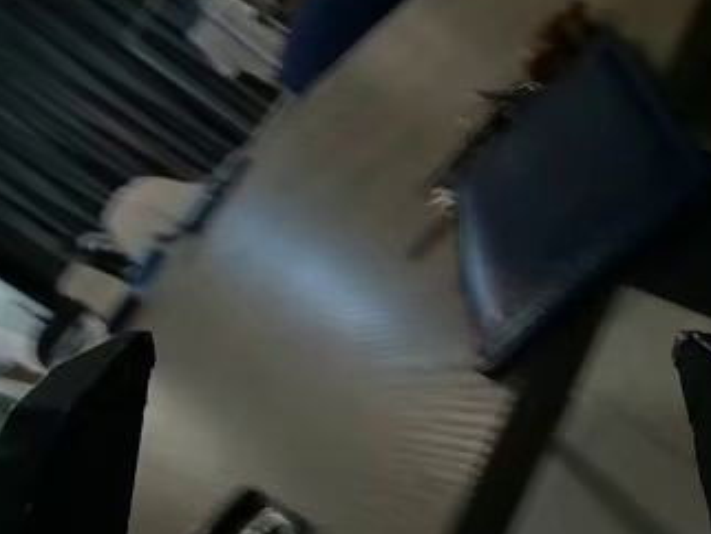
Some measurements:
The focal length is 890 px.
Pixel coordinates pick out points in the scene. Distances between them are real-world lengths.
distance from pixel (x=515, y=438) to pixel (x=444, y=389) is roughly 0.04m
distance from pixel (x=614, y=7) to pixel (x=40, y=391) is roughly 0.33m
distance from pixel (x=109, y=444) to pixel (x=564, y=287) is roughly 0.17m
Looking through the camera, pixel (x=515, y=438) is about 0.24m away.
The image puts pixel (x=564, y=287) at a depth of 0.24m.
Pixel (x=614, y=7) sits 0.37m from the camera.
